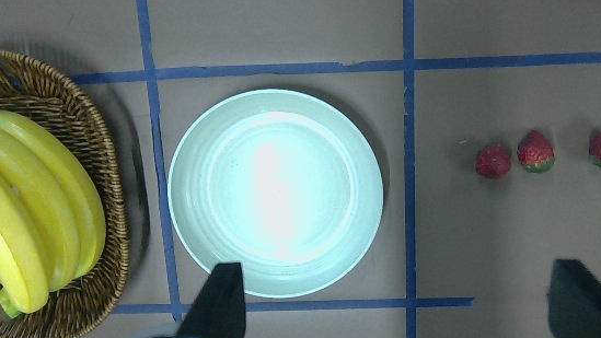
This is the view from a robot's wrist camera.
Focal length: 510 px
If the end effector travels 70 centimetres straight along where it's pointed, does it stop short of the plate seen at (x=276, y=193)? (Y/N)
N
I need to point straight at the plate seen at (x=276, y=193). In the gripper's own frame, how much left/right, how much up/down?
9.7 centimetres left; 6.6 centimetres down
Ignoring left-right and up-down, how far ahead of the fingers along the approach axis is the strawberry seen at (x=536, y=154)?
29.8 centimetres
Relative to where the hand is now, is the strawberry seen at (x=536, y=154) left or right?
right
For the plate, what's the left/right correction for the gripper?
9.7 centimetres left
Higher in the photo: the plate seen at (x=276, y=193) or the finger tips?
the plate seen at (x=276, y=193)
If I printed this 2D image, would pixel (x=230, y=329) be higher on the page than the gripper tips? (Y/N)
N
